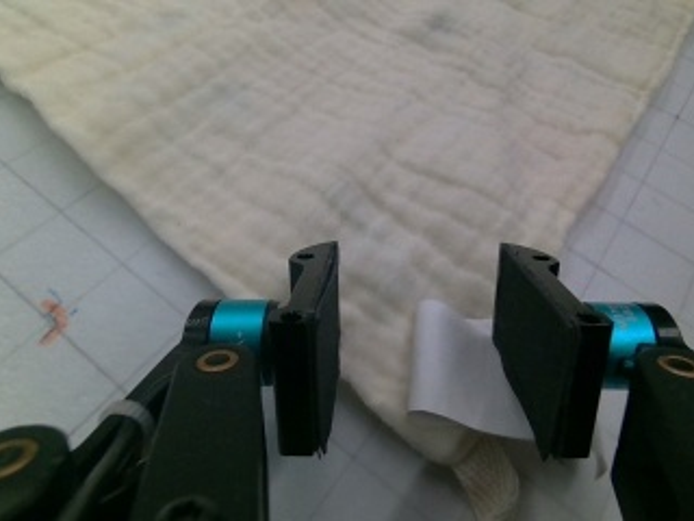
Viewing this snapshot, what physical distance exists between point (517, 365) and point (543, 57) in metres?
0.14

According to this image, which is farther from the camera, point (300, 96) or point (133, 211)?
point (300, 96)

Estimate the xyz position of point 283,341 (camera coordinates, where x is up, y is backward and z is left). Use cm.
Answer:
(-1.2, -6.9, 0.9)

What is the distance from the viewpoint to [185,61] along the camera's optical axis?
15.9 cm

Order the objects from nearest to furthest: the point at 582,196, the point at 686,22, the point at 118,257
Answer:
1. the point at 118,257
2. the point at 582,196
3. the point at 686,22

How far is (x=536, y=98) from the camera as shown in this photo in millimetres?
162

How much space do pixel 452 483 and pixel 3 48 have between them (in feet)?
0.61

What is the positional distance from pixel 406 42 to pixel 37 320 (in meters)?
0.15

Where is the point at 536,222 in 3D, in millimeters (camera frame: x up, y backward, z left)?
(11, -131, -54)

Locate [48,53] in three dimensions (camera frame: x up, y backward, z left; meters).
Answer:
(0.067, -0.157, 0.097)

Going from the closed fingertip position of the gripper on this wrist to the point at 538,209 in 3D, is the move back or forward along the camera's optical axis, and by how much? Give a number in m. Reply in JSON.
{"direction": "forward", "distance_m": 0.022}

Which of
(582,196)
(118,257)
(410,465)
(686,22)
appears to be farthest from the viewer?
(686,22)

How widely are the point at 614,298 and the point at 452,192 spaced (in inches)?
2.06

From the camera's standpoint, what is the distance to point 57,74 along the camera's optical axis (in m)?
0.15

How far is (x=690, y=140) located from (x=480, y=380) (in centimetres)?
13.3

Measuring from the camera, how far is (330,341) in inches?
3.16

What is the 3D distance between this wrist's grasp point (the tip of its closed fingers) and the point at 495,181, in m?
0.05

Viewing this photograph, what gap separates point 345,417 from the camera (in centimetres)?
10.0

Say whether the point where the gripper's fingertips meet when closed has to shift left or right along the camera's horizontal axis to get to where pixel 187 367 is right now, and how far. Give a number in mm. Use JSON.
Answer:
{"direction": "left", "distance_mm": 39}

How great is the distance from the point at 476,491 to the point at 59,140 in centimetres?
14.2

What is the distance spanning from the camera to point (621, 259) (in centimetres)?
12.6

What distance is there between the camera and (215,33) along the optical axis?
169 mm

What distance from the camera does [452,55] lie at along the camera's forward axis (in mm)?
172

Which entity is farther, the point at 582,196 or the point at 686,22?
the point at 686,22

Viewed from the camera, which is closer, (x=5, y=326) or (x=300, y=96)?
(x=5, y=326)

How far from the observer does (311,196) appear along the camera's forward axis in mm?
132

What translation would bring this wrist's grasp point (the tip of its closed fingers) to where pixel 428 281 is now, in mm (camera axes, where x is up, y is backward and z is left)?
(1, -7, -4)
